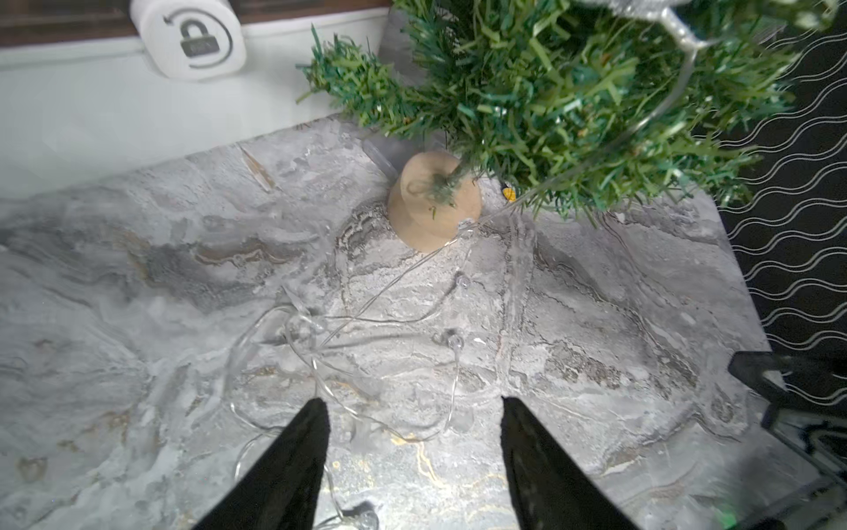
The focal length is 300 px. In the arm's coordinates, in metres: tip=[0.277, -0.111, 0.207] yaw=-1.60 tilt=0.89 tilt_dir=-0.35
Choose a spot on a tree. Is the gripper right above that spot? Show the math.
Tree: pixel (550, 92)
Going straight down, the gripper lands at: (338, 387)
Offset right in the image ≈ 0.044 m
Offset up in the image ≈ 0.111 m
Image right, in the arm's axes = (cos(yaw), sin(yaw)) = (cos(-1.60), sin(-1.60)) = (-0.029, -1.000)
Image up, in the arm's axes = (-sin(yaw), cos(yaw)) = (1.000, -0.029)
Move = offset right · image right + offset up · image up = 0.044 · (-0.029, -1.000) + 0.111 · (1.000, -0.029) = (0.110, -0.047) m
New position = tip + move = (0.277, -0.111) + (0.110, -0.047) = (0.387, -0.158) m
Distance to move = √(0.110² + (-0.047)²) = 0.120 m
Lined up (within 0.02 m)? 0.120 ≥ 0.02, so no
